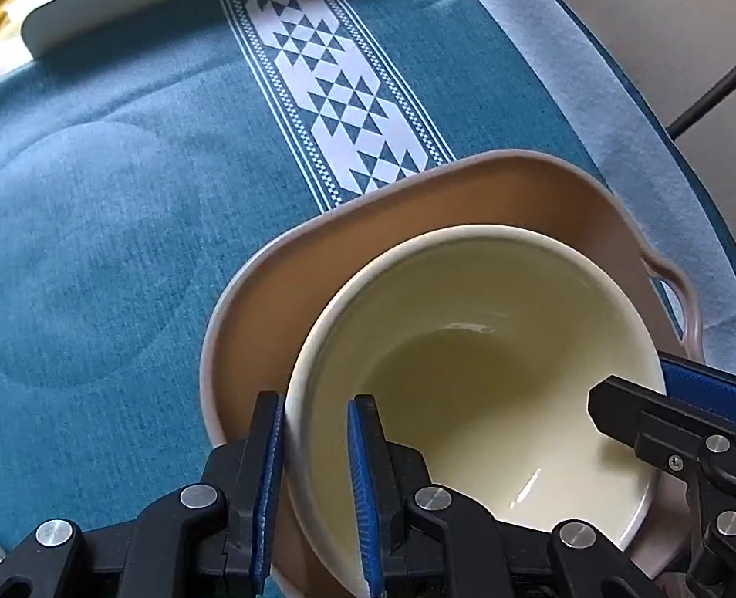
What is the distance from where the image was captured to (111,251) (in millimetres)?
183

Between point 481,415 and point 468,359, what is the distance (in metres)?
0.020

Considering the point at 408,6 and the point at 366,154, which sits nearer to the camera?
the point at 366,154

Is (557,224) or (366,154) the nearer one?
(557,224)

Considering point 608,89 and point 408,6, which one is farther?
point 408,6

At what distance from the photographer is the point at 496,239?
0.133 metres

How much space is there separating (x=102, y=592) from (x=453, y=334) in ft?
0.412

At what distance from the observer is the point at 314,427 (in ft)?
0.381

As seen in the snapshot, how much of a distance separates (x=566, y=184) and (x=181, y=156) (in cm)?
16.2

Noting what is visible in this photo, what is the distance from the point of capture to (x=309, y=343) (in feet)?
0.382

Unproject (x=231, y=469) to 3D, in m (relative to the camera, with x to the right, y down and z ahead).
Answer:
(-0.026, 0.034, 0.087)

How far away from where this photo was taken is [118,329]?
174 millimetres

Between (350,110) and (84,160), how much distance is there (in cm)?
13.2

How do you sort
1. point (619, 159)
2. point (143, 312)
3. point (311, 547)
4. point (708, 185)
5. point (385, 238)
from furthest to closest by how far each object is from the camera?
point (708, 185) > point (619, 159) > point (143, 312) > point (385, 238) > point (311, 547)

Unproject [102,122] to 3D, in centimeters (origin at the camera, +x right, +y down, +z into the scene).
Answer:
(-13.0, -8.9, 19.9)

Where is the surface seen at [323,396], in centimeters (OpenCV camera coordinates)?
(-1.1, 2.6, 12.2)

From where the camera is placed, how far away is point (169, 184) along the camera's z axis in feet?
0.638

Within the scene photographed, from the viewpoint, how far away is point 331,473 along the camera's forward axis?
0.387ft

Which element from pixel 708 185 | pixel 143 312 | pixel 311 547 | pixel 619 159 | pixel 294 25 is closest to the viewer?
pixel 311 547

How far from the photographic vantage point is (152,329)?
17.6cm

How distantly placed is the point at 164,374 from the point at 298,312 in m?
0.077

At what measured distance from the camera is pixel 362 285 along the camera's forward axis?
12.1 cm

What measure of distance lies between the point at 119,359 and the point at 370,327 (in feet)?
0.352
